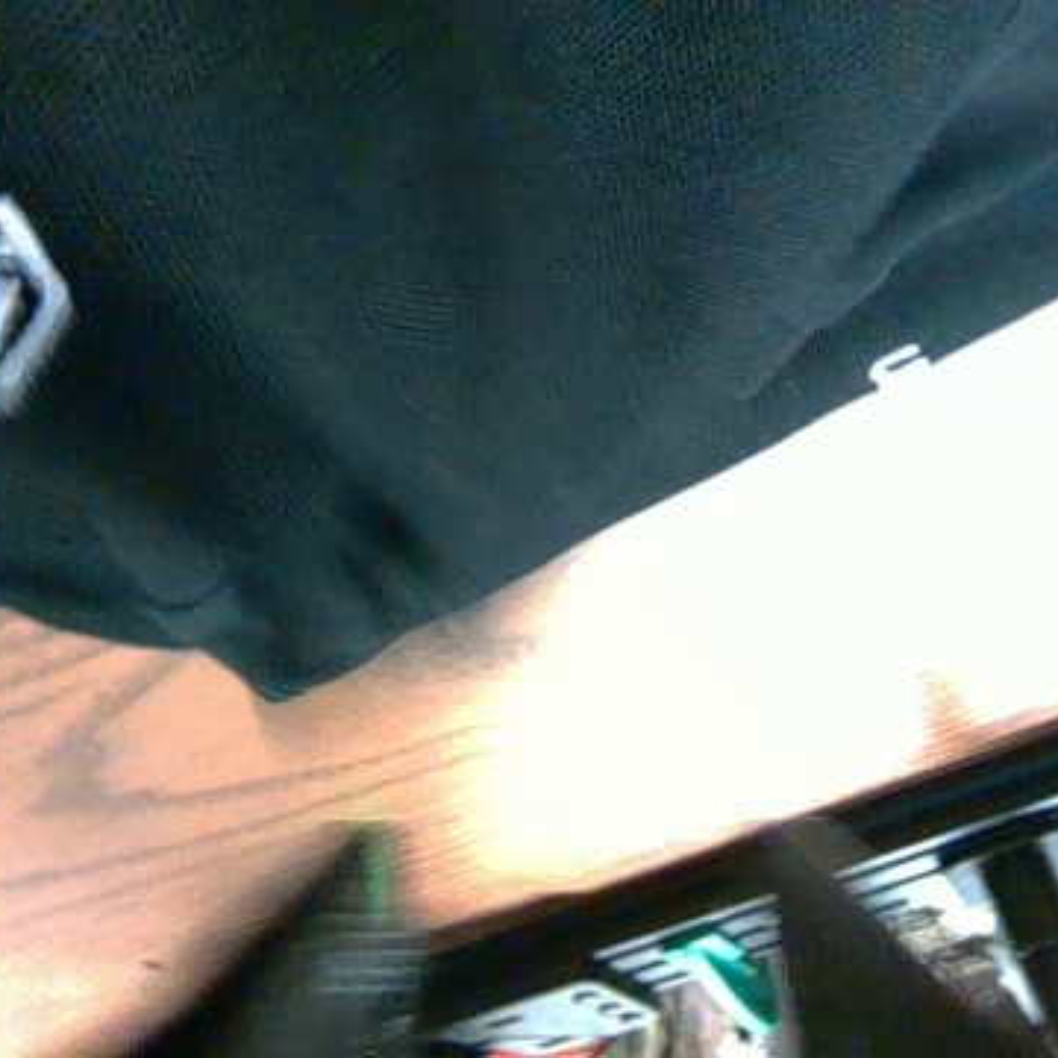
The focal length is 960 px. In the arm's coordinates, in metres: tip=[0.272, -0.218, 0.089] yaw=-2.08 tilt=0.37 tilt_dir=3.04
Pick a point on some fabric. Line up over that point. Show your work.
Fabric: at (495, 251)
Where the gripper would land: (489, 346)
Gap right in the image ≈ 0.002 m
Gap up in the image ≈ 0.017 m
Image right, in the arm's axes = (cos(yaw), sin(yaw)) = (cos(-2.08), sin(-2.08)) = (-0.487, -0.873)
Image up, in the arm's axes = (-sin(yaw), cos(yaw)) = (0.873, -0.487)
Move = gap right · image right + gap up · image up = 0.002 · (-0.487, -0.873) + 0.017 · (0.873, -0.487) = (0.014, -0.010) m
New position = tip + move = (0.272, -0.218) + (0.014, -0.010) = (0.286, -0.228) m
Length of the move = √(0.014² + (-0.010)²) = 0.017 m
Lined up to begin with (within 0.02 m)? 0.017 < 0.02, so yes
